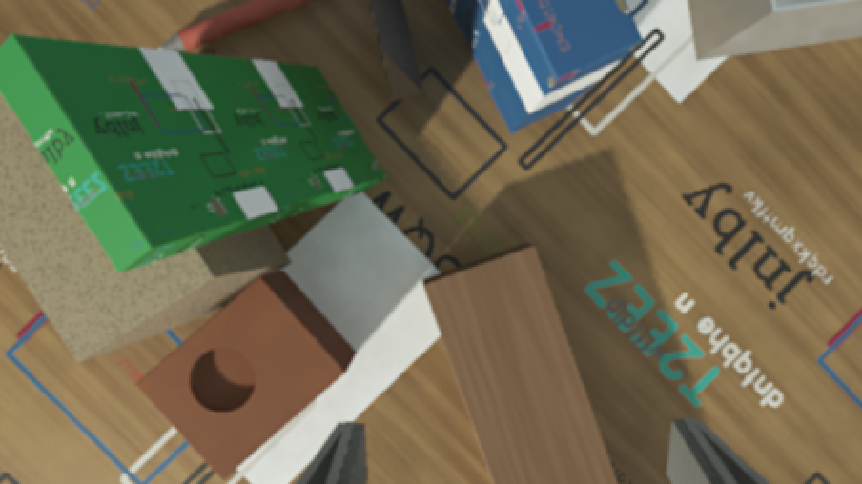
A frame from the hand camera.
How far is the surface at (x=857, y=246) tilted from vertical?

90°

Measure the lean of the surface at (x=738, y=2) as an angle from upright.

0°

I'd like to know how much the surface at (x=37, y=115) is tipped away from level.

23°

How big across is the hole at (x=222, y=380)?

27 mm

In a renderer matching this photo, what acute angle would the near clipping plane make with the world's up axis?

89°

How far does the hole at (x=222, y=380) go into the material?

6 mm

